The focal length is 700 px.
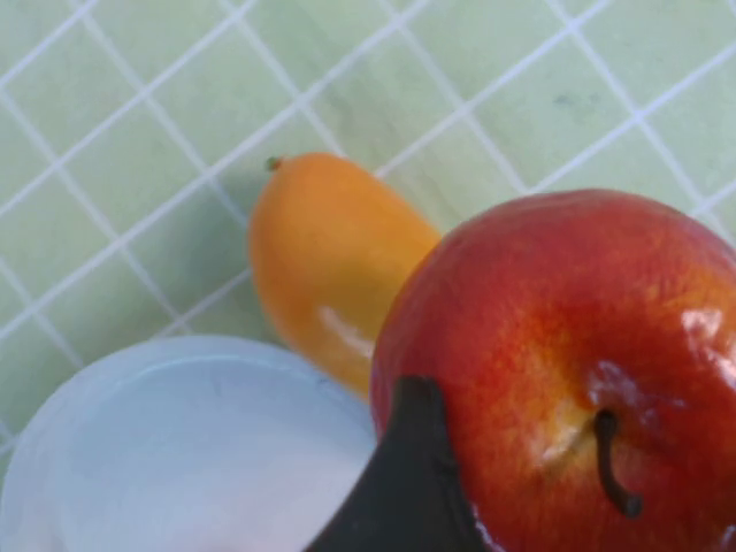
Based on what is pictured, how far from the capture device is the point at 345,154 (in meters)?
0.269

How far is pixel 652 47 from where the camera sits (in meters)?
0.249

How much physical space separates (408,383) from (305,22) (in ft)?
0.646

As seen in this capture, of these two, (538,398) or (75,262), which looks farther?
(75,262)

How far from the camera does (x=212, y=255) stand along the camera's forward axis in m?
0.282

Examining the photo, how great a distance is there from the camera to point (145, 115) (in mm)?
279

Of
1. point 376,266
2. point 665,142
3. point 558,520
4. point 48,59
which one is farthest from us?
point 48,59

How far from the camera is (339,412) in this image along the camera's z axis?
0.279 metres

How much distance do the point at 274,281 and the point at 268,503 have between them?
11.0cm

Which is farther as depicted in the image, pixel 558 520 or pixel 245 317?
pixel 245 317

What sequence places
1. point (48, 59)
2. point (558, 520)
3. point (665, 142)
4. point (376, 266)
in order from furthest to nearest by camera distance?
1. point (48, 59)
2. point (665, 142)
3. point (376, 266)
4. point (558, 520)

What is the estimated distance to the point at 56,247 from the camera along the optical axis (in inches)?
11.46

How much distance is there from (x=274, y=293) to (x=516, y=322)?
0.135m

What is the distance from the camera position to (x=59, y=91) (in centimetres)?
28.2

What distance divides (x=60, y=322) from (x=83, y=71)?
4.05 inches

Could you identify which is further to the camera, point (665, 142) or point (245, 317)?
point (245, 317)

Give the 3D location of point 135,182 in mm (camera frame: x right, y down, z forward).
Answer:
(-92, -44, 283)

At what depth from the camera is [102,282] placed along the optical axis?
0.290 metres

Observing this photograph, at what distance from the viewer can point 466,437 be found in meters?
0.103

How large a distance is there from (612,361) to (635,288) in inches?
0.46

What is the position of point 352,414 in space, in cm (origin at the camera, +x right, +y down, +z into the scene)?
(-0.5, 4.9, 27.8)

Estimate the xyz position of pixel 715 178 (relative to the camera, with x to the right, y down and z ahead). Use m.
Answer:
(0.125, -0.040, 0.251)

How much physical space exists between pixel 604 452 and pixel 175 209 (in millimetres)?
217
